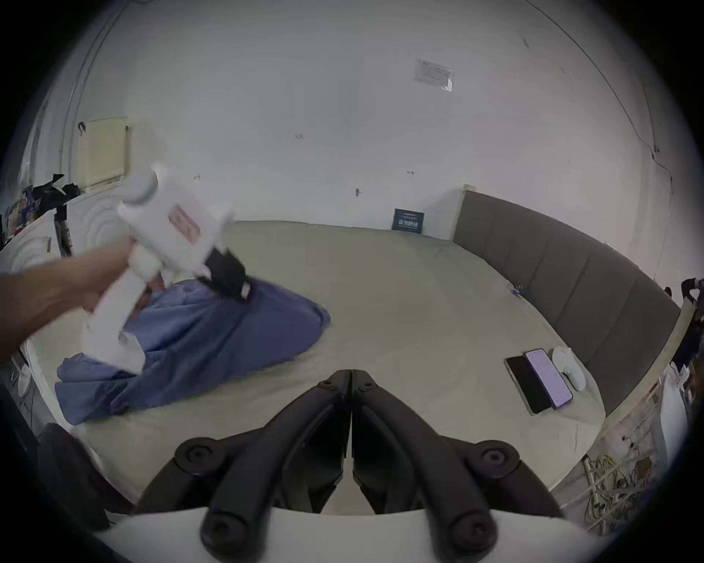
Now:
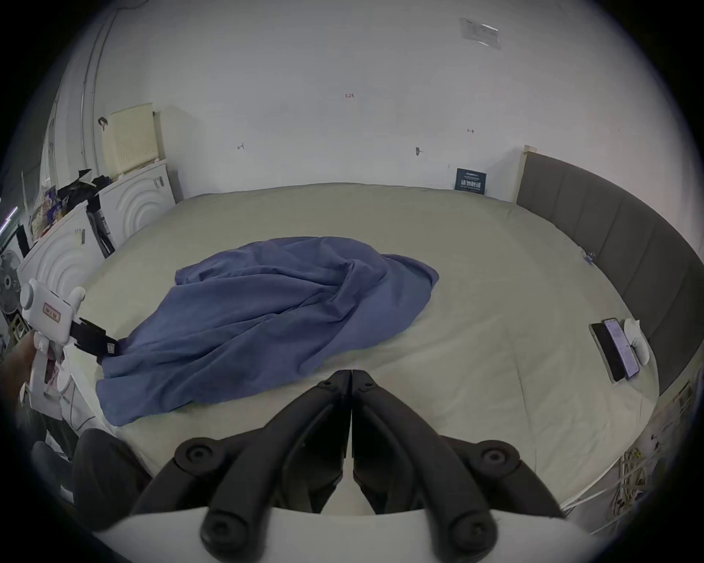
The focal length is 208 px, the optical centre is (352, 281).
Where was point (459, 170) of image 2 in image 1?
[397, 211]
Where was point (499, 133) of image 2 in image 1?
[440, 173]
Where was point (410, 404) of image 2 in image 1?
hidden
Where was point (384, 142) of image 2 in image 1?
[326, 183]
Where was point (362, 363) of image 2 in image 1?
[252, 390]
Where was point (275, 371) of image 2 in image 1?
[186, 389]
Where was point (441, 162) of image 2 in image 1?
[380, 202]
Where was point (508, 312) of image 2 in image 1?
[401, 351]
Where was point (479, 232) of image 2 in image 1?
[397, 273]
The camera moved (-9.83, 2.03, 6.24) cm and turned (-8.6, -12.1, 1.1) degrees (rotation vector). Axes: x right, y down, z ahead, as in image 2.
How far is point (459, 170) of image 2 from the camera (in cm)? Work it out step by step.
Same point in image 1: (397, 211)
Lens distortion: too large to triangulate
Depth ~ 89.4 cm
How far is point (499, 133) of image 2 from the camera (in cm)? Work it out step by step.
Same point in image 1: (440, 173)
Lens distortion: too large to triangulate
Depth ~ 70.9 cm
